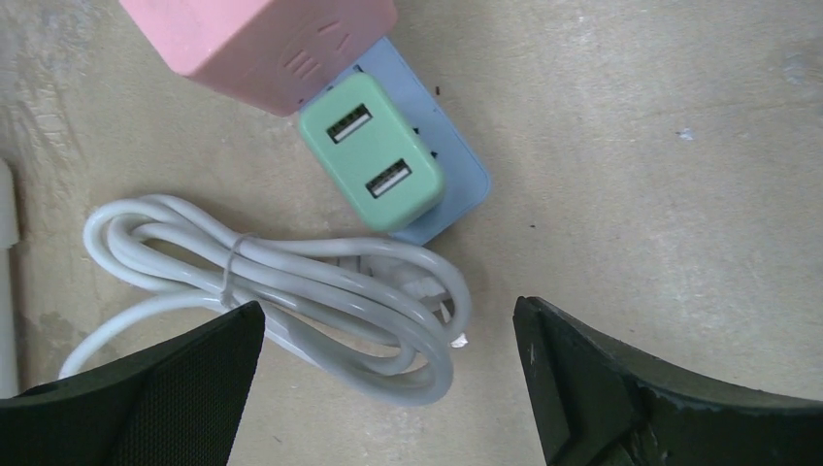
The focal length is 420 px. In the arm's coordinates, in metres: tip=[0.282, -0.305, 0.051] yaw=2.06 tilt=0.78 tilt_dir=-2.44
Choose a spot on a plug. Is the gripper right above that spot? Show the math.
Plug: pixel (370, 149)
Going straight down, the gripper lands at: (395, 304)
Gap right in the image ≈ 0.002 m
Gap up in the image ≈ 0.050 m
Image right, in the arm's axes = (cos(yaw), sin(yaw)) = (cos(2.06), sin(2.06)) = (-0.470, 0.883)
Image up, in the arm's axes = (-sin(yaw), cos(yaw)) = (-0.883, -0.470)
Move = gap right * image right + gap up * image up = 0.002 * (-0.470, 0.883) + 0.050 * (-0.883, -0.470) = (-0.045, -0.022) m
New position = tip + move = (0.282, -0.305) + (-0.045, -0.022) = (0.237, -0.327) m
Length of the move = sqrt((-0.045)^2 + (-0.022)^2) = 0.050 m
Lined up (within 0.02 m)? 0.050 >= 0.02, so no
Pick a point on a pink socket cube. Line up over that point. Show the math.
Pink socket cube: pixel (261, 49)
Going straight down, the gripper lands at: (395, 304)
Gap right in the image ≈ -0.028 m
Gap up in the image ≈ 0.076 m
Image right, in the arm's axes = (cos(yaw), sin(yaw)) = (cos(2.06), sin(2.06)) = (-0.470, 0.883)
Image up, in the arm's axes = (-sin(yaw), cos(yaw)) = (-0.883, -0.470)
Move = gap right * image right + gap up * image up = -0.028 * (-0.470, 0.883) + 0.076 * (-0.883, -0.470) = (-0.054, -0.060) m
New position = tip + move = (0.282, -0.305) + (-0.054, -0.060) = (0.228, -0.365) m
Length of the move = sqrt((-0.054)^2 + (-0.060)^2) = 0.081 m
Lined up before moving (within 0.02 m)? 0.081 >= 0.02, so no
